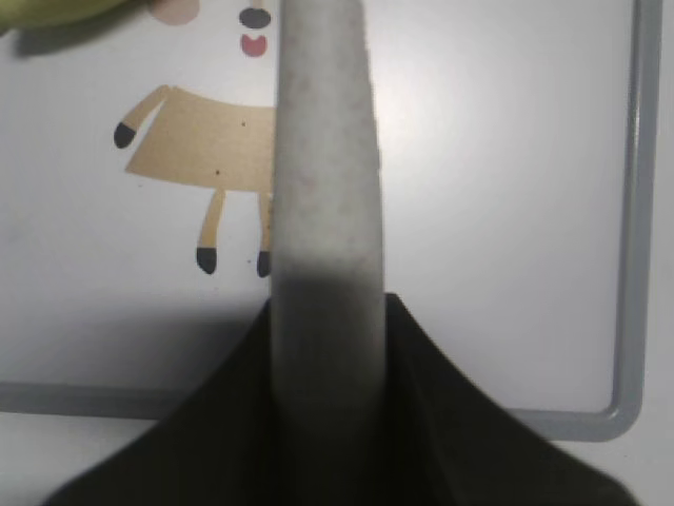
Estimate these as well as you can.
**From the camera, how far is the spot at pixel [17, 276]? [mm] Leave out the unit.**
139

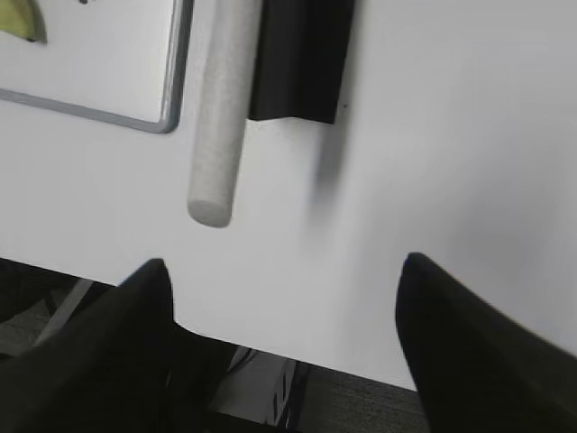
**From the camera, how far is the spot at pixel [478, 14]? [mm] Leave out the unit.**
283

